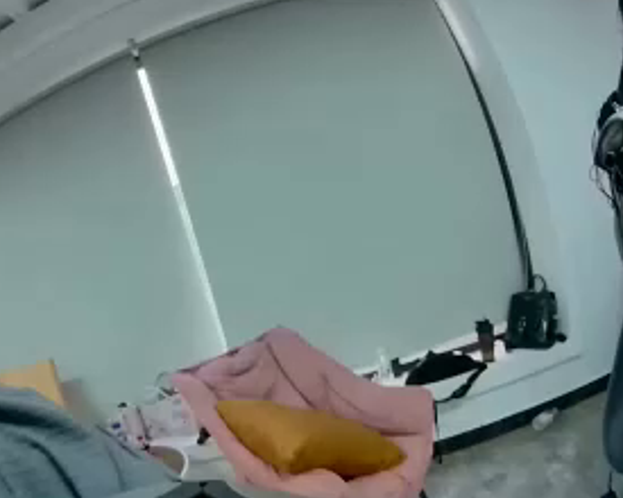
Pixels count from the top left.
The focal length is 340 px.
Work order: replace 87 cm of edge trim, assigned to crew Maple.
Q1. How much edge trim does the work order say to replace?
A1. The work order says to replace 87 cm of edge trim.

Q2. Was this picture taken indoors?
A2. Yes, it was taken inside a room.

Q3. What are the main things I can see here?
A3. Pink chair, mustard cushion, large pale shades, black bag-like object, grey fabric, items on a ledge

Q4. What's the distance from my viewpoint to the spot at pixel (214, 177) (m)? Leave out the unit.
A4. 1.70

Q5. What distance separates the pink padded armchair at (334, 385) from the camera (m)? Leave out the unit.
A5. 1.30

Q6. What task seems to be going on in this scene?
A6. No clear task is visible; the camera is just looking across part of a room.

